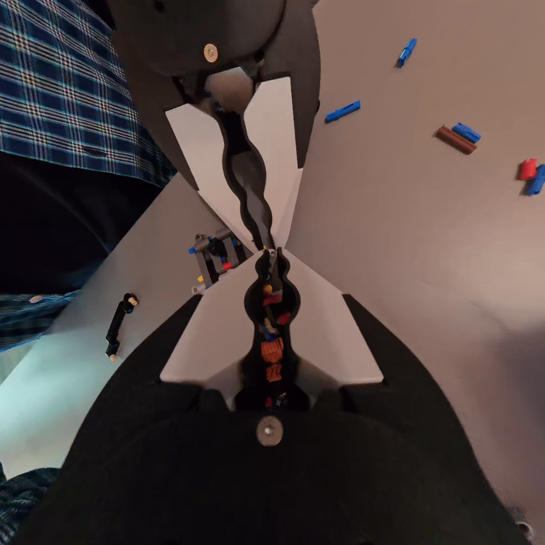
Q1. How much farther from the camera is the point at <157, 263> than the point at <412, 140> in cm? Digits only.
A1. 9.9

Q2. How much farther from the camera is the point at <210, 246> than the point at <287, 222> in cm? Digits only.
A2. 3.9

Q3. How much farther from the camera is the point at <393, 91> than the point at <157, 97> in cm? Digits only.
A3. 4.2

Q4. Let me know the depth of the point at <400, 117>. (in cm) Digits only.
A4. 15.3

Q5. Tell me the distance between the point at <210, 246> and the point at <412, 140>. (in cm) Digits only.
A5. 16.2

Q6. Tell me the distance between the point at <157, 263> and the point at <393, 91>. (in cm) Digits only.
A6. 25.5

